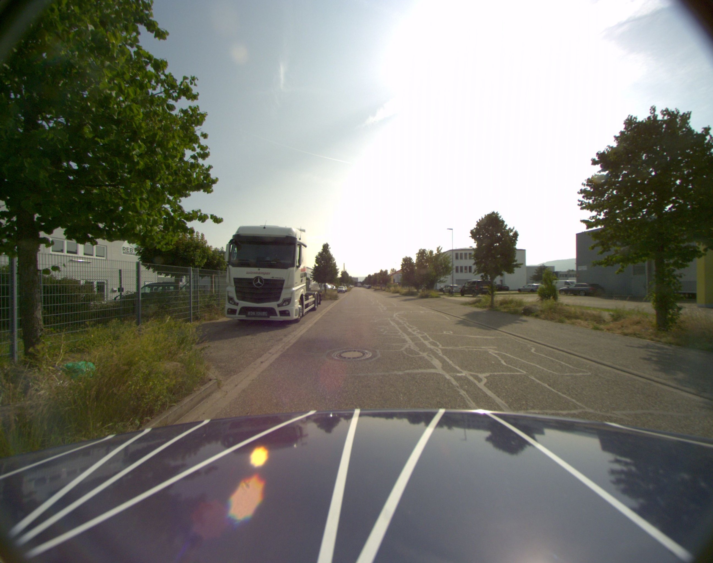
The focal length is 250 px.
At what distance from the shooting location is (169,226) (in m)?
3.47

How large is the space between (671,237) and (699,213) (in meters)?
0.73

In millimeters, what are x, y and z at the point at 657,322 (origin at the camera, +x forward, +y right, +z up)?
(6699, 8002, -1008)

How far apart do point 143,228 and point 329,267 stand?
2433 cm

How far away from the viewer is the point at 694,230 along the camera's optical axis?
5.87 meters

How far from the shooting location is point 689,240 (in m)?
6.19

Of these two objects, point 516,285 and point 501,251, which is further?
point 516,285

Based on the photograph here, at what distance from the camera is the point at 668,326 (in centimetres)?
655

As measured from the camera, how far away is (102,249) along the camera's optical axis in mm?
3075

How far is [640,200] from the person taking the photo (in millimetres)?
6457

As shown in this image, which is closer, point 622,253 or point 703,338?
point 703,338

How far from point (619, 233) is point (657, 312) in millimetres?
2304

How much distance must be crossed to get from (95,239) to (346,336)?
6.19 m

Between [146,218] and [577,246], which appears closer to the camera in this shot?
[146,218]

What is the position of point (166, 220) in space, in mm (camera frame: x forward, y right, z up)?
(3417, -2618, 866)

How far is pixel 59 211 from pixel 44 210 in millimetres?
470

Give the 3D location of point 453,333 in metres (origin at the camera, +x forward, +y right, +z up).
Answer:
(8.74, 3.34, -1.70)

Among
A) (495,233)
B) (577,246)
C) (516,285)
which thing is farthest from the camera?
(516,285)

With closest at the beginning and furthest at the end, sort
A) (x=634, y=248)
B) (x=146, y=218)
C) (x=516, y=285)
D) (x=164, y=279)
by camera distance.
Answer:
(x=146, y=218), (x=634, y=248), (x=164, y=279), (x=516, y=285)

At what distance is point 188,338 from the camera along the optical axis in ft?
13.1

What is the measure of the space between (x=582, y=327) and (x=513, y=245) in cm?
675

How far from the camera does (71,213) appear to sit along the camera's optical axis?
7.81ft

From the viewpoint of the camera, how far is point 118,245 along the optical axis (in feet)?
10.4
